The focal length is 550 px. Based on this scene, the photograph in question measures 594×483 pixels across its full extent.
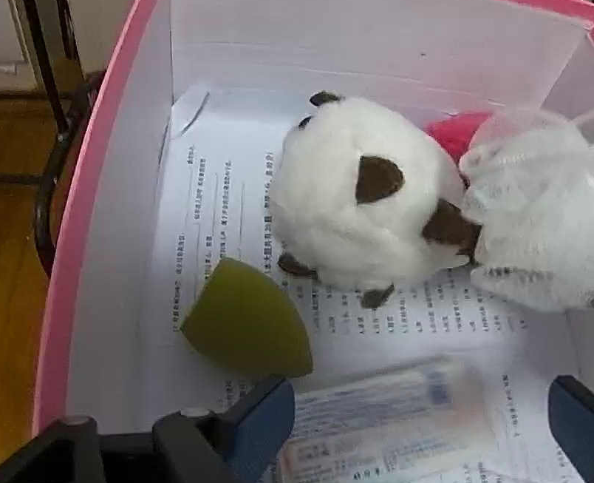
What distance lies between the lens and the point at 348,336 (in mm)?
238

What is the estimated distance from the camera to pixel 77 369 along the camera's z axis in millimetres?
131

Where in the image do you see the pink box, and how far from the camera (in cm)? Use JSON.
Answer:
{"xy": [117, 111], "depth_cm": 16.4}

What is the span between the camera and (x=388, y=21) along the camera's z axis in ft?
0.777

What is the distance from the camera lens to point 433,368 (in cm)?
23.2

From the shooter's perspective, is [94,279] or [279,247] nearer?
[94,279]

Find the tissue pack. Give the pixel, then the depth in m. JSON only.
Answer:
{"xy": [386, 436], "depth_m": 0.215}

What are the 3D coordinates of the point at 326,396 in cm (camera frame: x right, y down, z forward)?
(1.1, 6.4, 22.3)

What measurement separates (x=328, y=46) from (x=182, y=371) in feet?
0.523

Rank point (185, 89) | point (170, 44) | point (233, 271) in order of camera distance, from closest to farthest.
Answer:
point (233, 271)
point (170, 44)
point (185, 89)

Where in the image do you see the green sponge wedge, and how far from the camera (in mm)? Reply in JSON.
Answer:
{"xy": [246, 322], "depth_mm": 203}

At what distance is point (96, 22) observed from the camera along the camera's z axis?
37.58 inches

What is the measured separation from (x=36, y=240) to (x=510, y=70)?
32.03 inches

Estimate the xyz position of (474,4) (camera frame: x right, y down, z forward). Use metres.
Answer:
(0.076, -0.109, 0.226)

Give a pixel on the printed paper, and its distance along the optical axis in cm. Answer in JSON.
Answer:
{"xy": [235, 214], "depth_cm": 26.5}

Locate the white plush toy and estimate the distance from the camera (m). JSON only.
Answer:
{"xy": [364, 200], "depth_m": 0.198}

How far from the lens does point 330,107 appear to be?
21.1 centimetres

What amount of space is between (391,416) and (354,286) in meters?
0.057

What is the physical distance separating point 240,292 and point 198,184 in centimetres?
8.6

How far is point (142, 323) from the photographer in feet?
0.728

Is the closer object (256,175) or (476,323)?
(476,323)

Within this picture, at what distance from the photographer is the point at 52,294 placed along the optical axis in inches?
4.74
